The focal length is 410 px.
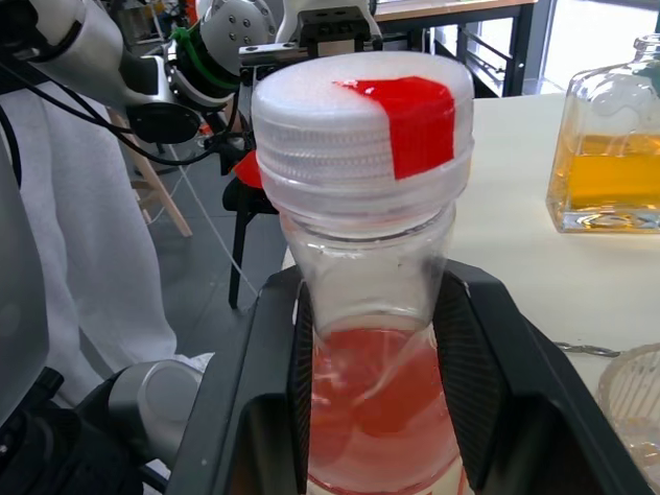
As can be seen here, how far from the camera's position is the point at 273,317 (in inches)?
2.78

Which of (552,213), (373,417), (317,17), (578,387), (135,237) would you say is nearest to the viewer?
(578,387)

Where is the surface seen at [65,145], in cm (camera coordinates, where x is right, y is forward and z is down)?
(-47.1, 72.5, -18.1)

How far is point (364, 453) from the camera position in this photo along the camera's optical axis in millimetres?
97

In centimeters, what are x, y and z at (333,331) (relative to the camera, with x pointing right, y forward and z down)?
(0.1, 8.9, 1.8)

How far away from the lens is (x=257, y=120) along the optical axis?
0.06 metres

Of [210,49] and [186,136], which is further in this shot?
[186,136]

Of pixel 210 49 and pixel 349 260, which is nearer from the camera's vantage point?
pixel 349 260

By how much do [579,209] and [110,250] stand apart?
830mm

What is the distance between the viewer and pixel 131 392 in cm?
38.2

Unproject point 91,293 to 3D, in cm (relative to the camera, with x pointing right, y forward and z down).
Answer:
(-49.9, 85.6, 9.7)

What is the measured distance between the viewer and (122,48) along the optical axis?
0.34 m

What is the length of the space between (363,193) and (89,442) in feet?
1.22

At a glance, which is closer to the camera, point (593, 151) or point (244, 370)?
point (244, 370)

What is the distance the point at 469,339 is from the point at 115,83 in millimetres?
373

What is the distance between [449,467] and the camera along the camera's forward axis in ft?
0.34

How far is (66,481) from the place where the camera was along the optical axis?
0.29 metres

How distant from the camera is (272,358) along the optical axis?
0.203 ft

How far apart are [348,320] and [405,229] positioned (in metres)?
0.03

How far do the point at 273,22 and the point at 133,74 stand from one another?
0.481ft

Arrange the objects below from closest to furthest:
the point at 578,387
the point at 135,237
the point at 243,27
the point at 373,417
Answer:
the point at 578,387 < the point at 373,417 < the point at 243,27 < the point at 135,237

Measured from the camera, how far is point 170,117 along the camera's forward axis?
0.36m

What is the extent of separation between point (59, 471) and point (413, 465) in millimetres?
311
